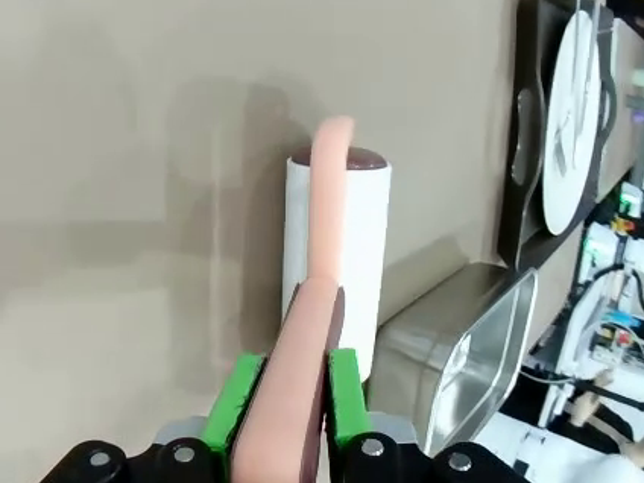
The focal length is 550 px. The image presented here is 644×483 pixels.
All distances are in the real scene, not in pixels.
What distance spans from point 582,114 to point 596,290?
1.623 metres

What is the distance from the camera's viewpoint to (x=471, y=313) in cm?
35.0

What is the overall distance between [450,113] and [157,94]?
0.765 feet

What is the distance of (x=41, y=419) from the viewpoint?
0.172 meters

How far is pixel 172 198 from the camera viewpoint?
0.656 ft

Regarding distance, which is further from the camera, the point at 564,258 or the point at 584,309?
the point at 584,309

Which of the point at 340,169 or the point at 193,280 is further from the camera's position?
the point at 193,280

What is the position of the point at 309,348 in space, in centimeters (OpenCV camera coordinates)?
(-0.3, 2.9, 15.0)

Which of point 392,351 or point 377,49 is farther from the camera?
point 392,351

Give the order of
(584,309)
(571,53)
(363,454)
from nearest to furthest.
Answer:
(363,454) < (571,53) < (584,309)

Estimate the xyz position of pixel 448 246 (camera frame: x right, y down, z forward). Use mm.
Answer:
(96, 4, 410)

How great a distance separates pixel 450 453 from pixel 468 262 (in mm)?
360

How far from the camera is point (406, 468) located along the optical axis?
107 millimetres

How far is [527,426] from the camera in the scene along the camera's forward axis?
828 mm

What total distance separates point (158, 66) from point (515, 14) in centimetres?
35.9

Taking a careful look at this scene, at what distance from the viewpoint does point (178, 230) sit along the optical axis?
20.5 cm

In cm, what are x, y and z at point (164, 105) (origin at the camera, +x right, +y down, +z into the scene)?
(-5.5, -4.8, 18.7)

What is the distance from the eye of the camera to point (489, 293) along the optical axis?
1.247 ft

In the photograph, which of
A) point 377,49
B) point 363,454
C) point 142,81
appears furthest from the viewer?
point 377,49

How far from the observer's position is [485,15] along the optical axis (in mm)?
379

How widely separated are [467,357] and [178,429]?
40.6 centimetres

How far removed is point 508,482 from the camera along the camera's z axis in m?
0.096

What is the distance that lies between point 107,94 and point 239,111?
0.199 feet
